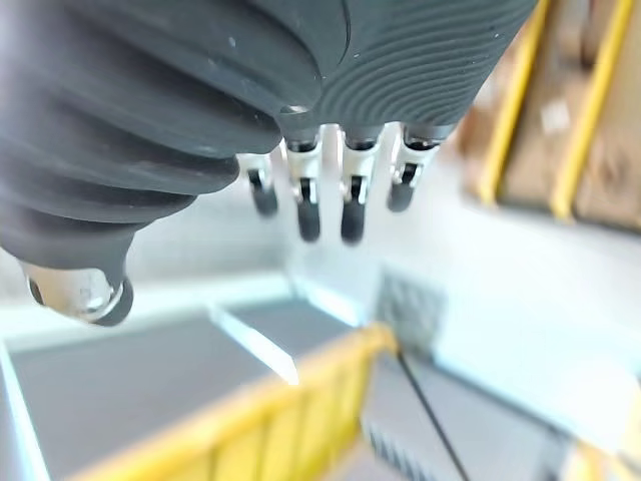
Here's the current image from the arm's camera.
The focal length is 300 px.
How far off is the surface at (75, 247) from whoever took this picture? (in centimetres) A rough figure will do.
~8 centimetres.
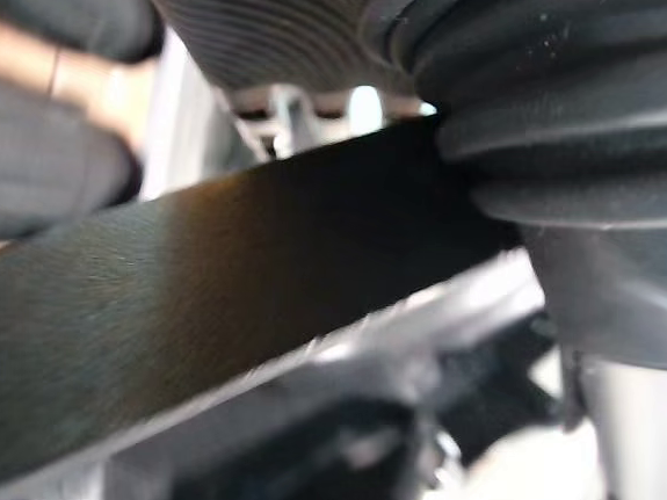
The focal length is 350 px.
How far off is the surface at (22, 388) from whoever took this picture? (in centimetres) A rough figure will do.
~7 centimetres.
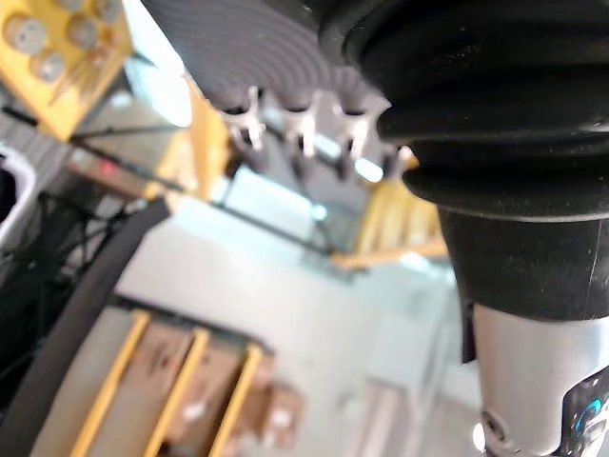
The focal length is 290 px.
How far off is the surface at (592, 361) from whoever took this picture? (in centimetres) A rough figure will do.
~8 centimetres.
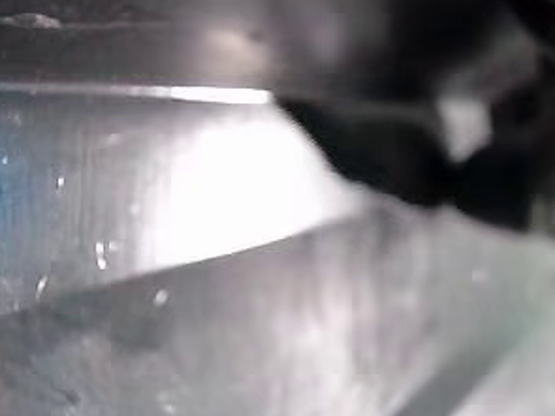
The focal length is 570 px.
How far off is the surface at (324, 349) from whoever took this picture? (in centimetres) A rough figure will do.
~12 centimetres.
